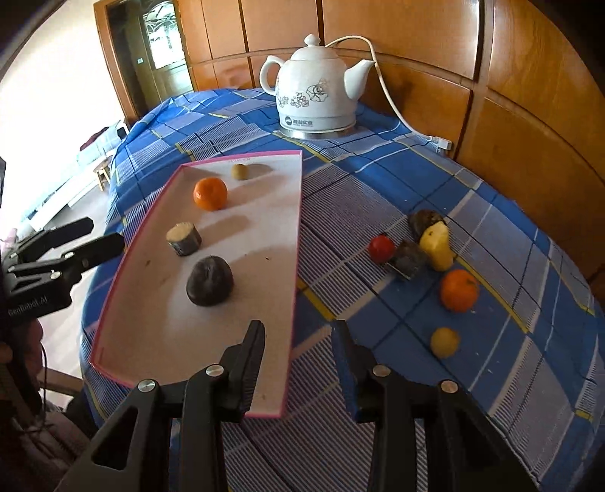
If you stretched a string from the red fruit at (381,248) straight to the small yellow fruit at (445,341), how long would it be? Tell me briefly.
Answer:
Roughly 10.0 cm in a straight line.
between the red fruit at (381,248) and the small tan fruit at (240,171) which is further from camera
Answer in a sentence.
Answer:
It would be the small tan fruit.
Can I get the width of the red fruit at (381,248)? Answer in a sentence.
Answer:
My estimate is 2.6 cm.
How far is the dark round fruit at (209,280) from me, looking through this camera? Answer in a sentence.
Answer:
I'd say 18.0 cm.
